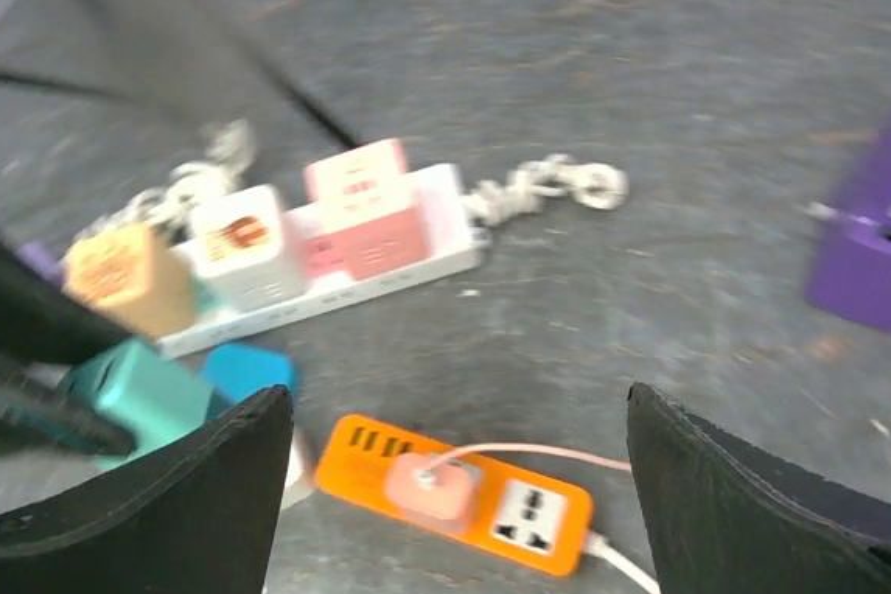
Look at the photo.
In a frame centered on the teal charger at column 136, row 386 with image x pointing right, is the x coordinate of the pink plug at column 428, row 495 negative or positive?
positive

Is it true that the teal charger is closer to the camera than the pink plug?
yes

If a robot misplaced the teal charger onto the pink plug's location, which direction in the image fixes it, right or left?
left

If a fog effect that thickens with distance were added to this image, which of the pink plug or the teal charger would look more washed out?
the pink plug

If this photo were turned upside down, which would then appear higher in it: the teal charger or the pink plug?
the pink plug

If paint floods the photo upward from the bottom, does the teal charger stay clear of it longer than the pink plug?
yes

